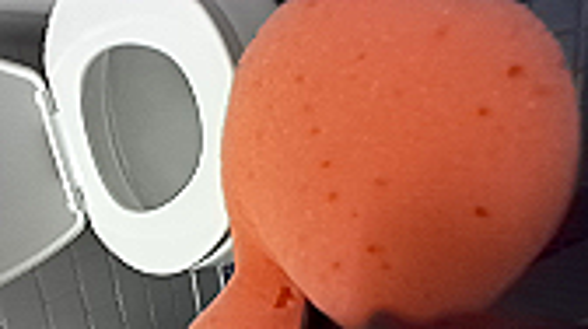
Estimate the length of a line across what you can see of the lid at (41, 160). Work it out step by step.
Real span: about 27.8 cm
Opposite edges: (41, 260), (42, 85)
Span in the image = sqrt((42 - 41)^2 + (260 - 85)^2) = 175 px
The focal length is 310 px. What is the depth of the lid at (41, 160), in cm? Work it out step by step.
Distance = focal length * real span / span in the image = 310 * 27.8 / 175 = 49.2 cm
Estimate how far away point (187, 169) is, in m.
0.537
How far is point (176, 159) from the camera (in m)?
0.532
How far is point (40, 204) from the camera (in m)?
0.492
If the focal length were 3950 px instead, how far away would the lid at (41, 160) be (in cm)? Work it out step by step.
Distance = focal length * real span / span in the image = 3950 * 27.8 / 175 = 627.5 cm
